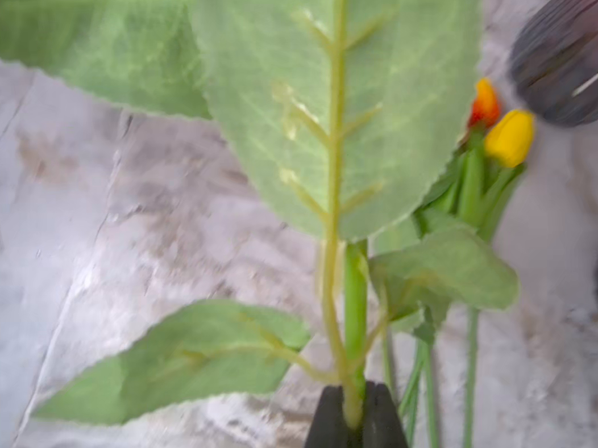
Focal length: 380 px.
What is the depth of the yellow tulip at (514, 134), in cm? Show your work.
Physical size ≈ 4.5 cm
Opposite edges: (497, 159), (530, 113)
Size in the image = √((530 - 497)² + (159 - 113)²) = 57 px
Distance from the camera = focal length · physical size / size in the image = 380 · 4.5 / 57 = 30.0 cm
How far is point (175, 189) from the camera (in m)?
0.311
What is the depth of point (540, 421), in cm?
29.6
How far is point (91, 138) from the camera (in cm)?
31.5
